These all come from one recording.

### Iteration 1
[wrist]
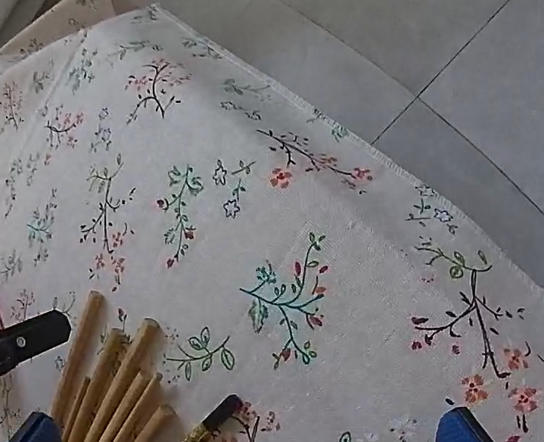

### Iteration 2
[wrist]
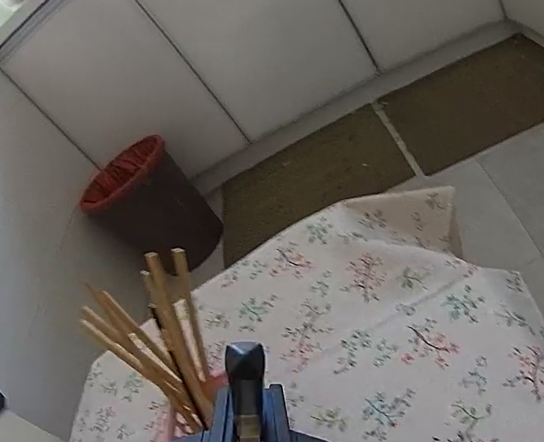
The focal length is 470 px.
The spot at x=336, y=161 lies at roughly 117.5 cm from the camera.
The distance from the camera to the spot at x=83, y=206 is 107.6 cm.
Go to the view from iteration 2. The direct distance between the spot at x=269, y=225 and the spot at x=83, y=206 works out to 46.0 cm.
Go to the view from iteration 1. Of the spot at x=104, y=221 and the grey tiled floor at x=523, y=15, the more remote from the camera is the grey tiled floor at x=523, y=15.
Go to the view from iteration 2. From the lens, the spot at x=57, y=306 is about 90.1 cm away.
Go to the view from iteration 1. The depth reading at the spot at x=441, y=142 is 44.4 cm.
